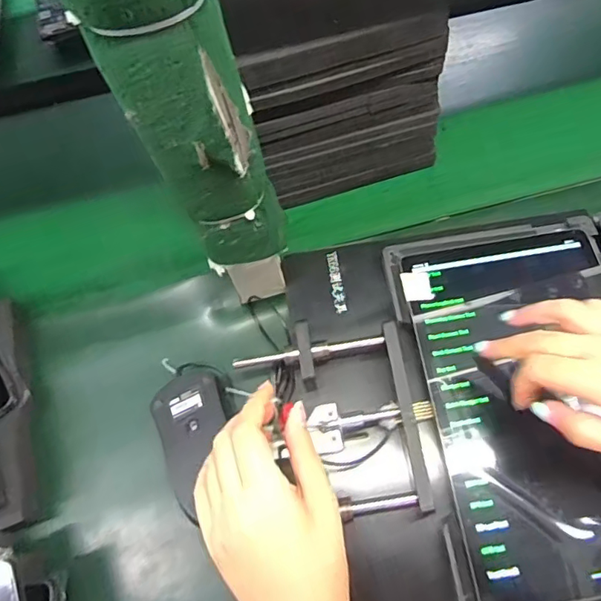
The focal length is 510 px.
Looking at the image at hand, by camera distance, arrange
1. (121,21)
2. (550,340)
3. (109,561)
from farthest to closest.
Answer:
1. (109,561)
2. (550,340)
3. (121,21)

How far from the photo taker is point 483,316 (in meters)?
0.407

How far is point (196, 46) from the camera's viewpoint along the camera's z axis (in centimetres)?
21.3

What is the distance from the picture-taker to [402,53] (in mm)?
388

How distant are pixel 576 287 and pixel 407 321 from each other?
5.66 inches

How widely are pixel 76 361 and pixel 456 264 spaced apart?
331 millimetres

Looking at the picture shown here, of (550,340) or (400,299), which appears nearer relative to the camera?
(550,340)

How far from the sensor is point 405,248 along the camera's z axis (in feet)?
1.453

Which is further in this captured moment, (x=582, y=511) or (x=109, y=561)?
(x=109, y=561)

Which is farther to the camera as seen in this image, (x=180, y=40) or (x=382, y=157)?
(x=382, y=157)

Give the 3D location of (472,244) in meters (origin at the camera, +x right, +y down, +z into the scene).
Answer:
(0.153, -0.052, 0.439)

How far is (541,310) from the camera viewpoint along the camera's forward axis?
1.061 ft

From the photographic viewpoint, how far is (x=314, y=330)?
437mm

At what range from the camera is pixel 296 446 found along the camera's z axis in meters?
0.324

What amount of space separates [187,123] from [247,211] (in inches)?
3.71

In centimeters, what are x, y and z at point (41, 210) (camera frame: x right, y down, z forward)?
(-43.9, -16.2, 88.8)

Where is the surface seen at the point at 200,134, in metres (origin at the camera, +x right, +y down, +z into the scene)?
(-0.050, -0.086, 0.253)

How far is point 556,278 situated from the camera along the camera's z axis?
415mm

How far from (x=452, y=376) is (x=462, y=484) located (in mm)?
74

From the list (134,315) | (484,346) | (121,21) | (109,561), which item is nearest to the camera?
(121,21)

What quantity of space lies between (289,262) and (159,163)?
0.200 metres

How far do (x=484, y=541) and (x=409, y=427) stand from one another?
8.5cm

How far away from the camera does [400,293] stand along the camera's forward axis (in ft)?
1.408
